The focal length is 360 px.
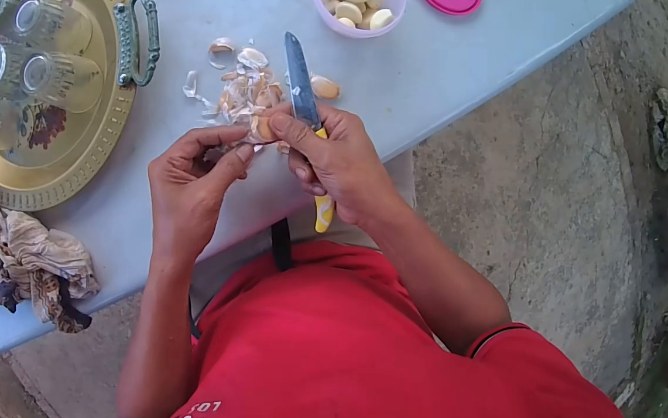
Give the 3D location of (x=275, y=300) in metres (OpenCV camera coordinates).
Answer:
(-0.062, 0.103, 0.392)

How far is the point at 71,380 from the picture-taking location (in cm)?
108.0

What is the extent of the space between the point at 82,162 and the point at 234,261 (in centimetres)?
25.6

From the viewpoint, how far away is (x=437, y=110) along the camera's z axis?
1.335 ft

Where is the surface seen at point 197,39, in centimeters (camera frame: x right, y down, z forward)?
(-14.5, -18.6, 34.2)

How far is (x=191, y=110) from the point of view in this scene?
1.166ft

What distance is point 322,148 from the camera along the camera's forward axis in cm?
30.4

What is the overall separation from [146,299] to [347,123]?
251 millimetres

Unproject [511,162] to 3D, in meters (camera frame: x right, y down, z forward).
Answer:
(0.631, -0.143, 1.150)

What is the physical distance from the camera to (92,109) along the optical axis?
1.070 ft

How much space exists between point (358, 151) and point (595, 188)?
139.9cm

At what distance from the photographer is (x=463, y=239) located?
115.3cm

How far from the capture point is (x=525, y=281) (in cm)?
121.4

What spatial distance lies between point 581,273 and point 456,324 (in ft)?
4.291

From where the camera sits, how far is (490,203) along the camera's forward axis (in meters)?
1.148

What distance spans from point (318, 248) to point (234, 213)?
0.147 meters

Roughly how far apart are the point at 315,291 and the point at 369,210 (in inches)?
5.31

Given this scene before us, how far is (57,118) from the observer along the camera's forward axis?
0.327 metres
